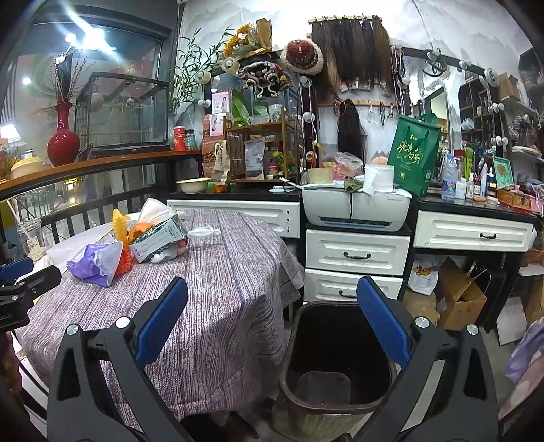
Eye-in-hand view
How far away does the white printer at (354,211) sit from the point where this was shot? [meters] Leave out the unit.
0.711
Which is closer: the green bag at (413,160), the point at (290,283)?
point at (290,283)
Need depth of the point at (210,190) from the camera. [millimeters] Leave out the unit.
1052
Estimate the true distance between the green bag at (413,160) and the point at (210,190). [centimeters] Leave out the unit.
96.9
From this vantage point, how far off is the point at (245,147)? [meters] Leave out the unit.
1.120
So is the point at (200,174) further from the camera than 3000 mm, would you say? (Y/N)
N.
